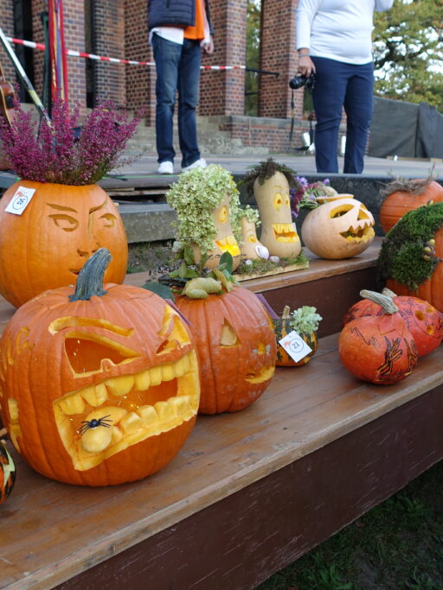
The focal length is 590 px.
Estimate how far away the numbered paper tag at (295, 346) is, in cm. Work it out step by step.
Opposite edges: (285, 334), (306, 360)
Actual size: about 12.2 cm
Size in the image = sqrt((306 - 285)^2 + (360 - 334)^2) = 33 px
Distance = focal length * actual size / size in the image = 590 * 12.2 / 33 = 218.1 cm
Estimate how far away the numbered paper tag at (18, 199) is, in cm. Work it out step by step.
Opposite edges: (28, 187), (11, 214)
Actual size: about 9.2 cm
Size in the image = sqrt((28 - 11)^2 + (214 - 187)^2) = 32 px
Distance = focal length * actual size / size in the image = 590 * 9.2 / 32 = 169.6 cm
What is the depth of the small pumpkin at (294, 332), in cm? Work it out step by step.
Opposite edges: (299, 307), (299, 366)
Actual size: about 22.1 cm
Size in the image = 366 - 307 = 59 px
Distance = focal length * actual size / size in the image = 590 * 22.1 / 59 = 221.0 cm
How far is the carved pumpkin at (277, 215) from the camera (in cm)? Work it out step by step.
Opposite edges: (275, 172), (293, 258)
Actual size: about 37.8 cm
Size in the image = sqrt((293 - 275)^2 + (258 - 172)^2) = 88 px
Distance = focal length * actual size / size in the image = 590 * 37.8 / 88 = 253.4 cm
